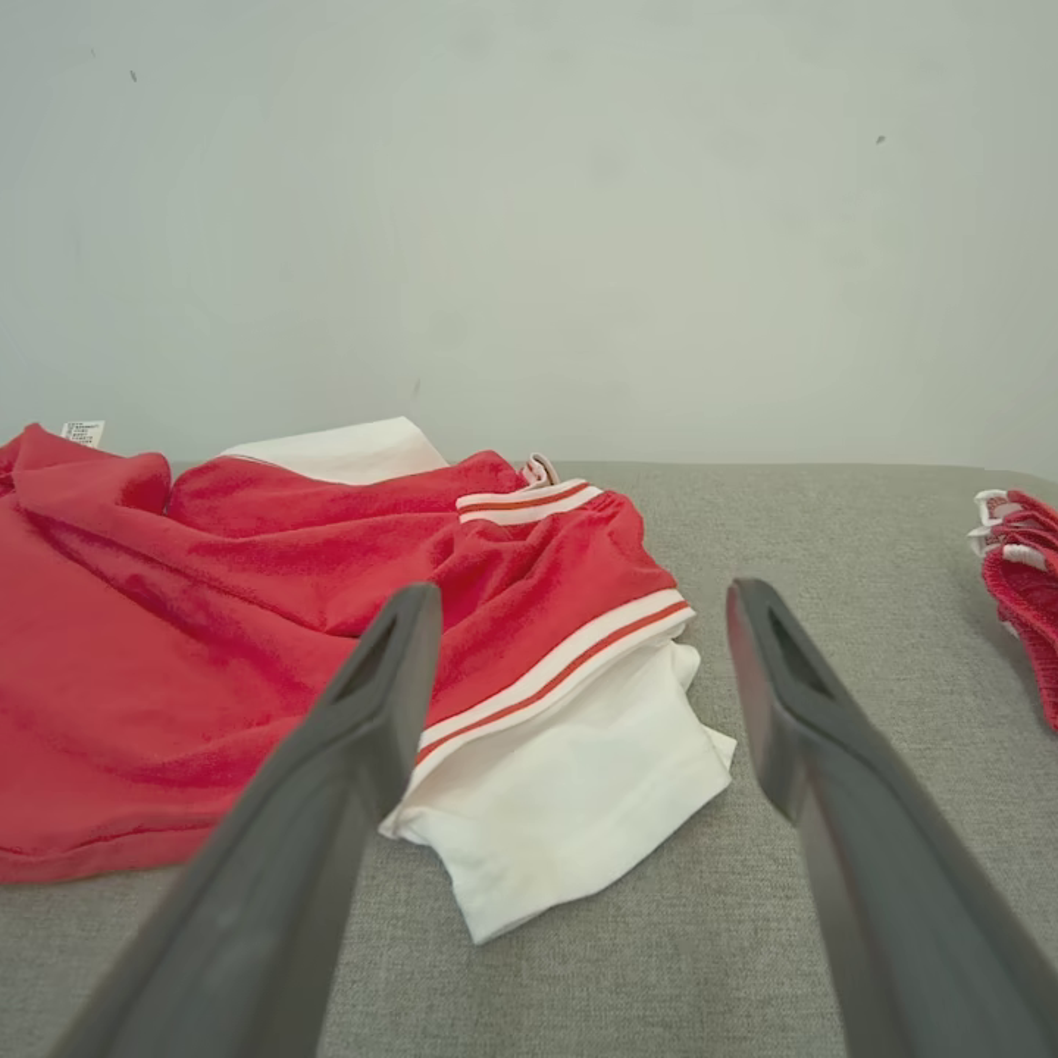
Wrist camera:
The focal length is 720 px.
### how long is the thing, the white sleeve seen at column 559, row 795
In real life, the white sleeve seen at column 559, row 795 is about 3.6 in long.

### Looking at the white sleeve seen at column 559, row 795, how wide is it?
For the white sleeve seen at column 559, row 795, the width is 2.4 in.

